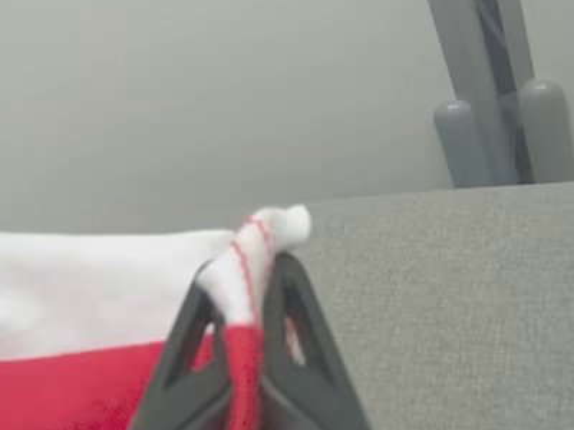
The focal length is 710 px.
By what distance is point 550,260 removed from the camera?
1.072ft

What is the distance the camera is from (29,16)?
2.390 ft

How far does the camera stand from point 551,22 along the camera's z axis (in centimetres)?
59.8

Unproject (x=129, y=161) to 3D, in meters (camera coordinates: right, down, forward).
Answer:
(-0.190, -0.064, 0.834)

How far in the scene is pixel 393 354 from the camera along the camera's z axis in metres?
0.309

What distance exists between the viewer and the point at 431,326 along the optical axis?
315mm

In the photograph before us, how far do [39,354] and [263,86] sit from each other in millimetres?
586

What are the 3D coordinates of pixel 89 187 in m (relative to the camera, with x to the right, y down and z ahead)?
(-0.254, -0.036, 0.885)

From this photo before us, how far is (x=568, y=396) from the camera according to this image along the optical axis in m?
0.267

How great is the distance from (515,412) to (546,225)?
0.361ft

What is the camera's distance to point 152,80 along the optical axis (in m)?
0.742

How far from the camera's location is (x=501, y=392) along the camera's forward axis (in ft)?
0.908

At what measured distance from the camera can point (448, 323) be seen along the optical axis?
0.312 metres

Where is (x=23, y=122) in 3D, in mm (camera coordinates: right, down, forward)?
(-321, -113, 837)

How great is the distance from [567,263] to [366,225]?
0.108 meters
